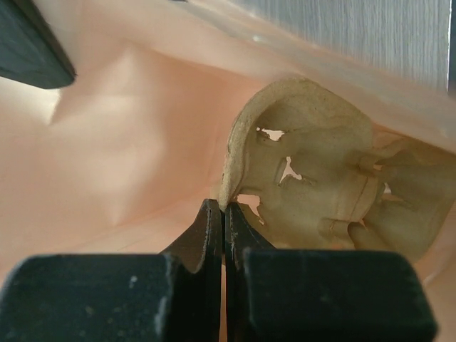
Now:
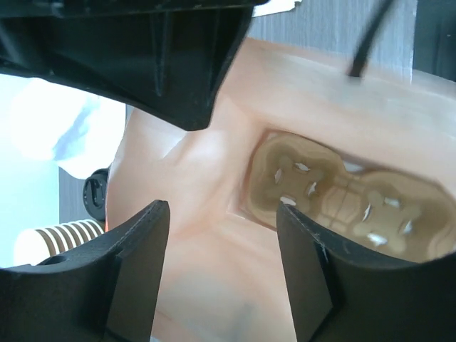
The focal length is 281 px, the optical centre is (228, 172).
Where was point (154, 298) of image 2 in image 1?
on the gripper
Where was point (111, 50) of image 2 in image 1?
moved
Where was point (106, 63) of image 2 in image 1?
moved
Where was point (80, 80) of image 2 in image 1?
moved
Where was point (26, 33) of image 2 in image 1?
moved
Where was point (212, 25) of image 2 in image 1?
moved
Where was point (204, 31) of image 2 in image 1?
moved
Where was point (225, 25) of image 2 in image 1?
moved
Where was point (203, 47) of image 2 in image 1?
moved
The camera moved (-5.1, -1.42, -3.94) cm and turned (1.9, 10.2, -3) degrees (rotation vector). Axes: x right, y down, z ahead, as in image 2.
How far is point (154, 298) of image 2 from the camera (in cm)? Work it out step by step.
Same point in image 1: it moves with the camera, so can't triangulate
Depth by eye ≈ 11.8 cm
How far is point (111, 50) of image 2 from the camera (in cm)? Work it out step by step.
Same point in image 1: it moved, so can't triangulate
Depth by eye ≈ 9.0 cm
